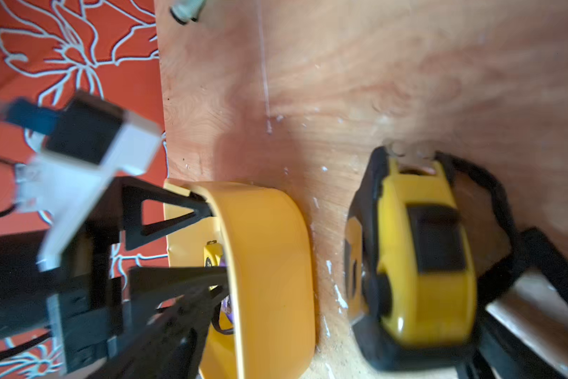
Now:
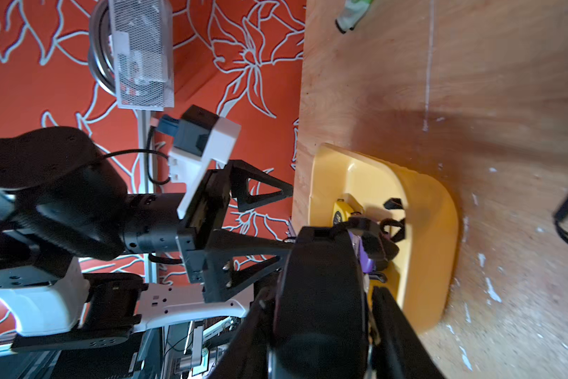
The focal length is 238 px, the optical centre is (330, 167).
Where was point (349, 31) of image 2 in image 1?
[191, 22]
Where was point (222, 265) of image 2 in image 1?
moved
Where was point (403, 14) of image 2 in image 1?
[235, 1]
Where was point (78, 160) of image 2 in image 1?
moved
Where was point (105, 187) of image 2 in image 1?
moved
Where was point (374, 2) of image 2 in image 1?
out of view
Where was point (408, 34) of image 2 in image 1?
[242, 24]
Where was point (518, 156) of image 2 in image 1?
[340, 152]
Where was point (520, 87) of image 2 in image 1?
[332, 78]
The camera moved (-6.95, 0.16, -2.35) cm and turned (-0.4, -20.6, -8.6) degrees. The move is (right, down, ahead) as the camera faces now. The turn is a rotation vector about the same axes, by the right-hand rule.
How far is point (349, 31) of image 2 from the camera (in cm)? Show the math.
In image 1: (191, 22)
Lens distortion: small, but non-square pixels can throw off triangulation
Depth ≈ 43.1 cm
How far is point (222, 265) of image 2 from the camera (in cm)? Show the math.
In image 1: it moved, so can't triangulate
Depth ≈ 20.2 cm
